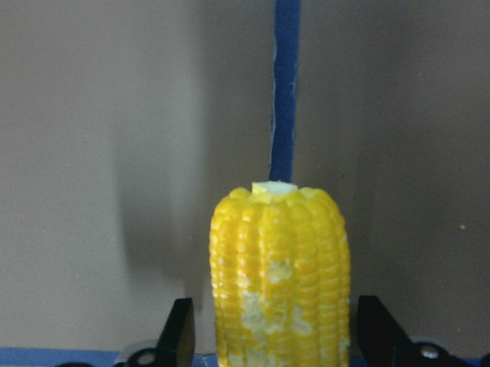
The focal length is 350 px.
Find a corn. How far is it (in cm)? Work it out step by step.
Pixel: (279, 259)
Edge pixels: (211, 274), (349, 274)
Size in pixels = 349 - 211 = 138 px
True size ≈ 4.7 cm
Depth = focal length * true size / size in pixels = 350 * 4.7 / 138 = 11.9 cm
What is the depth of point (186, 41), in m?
0.15
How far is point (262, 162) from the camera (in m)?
0.15
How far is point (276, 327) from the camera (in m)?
0.11
